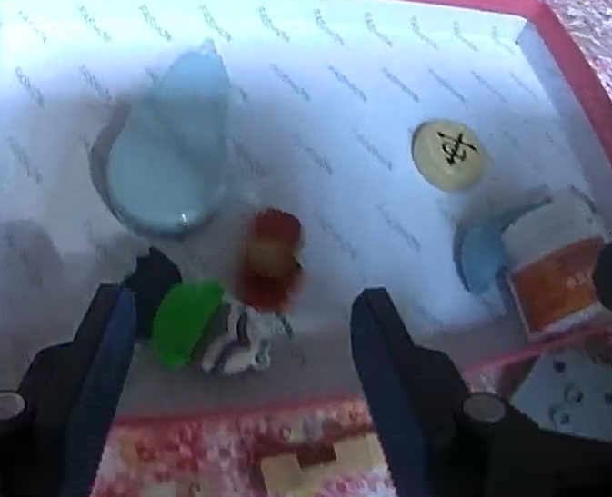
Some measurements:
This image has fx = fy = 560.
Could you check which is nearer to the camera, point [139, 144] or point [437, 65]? I'd say point [139, 144].
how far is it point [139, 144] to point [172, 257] Around 40 millimeters.
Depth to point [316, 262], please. The camera is 195 millimeters from point [316, 262].
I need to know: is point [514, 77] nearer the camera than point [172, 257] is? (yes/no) no
